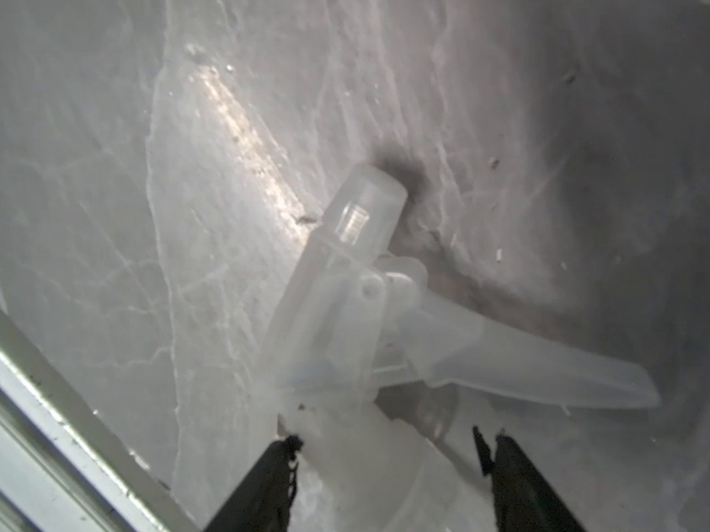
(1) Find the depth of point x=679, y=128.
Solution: 7.4 cm
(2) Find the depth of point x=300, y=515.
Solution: 12.4 cm
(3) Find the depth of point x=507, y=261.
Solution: 8.9 cm
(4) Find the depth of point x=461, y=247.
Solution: 8.9 cm
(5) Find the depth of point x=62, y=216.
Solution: 9.8 cm
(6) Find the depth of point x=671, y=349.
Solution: 9.2 cm
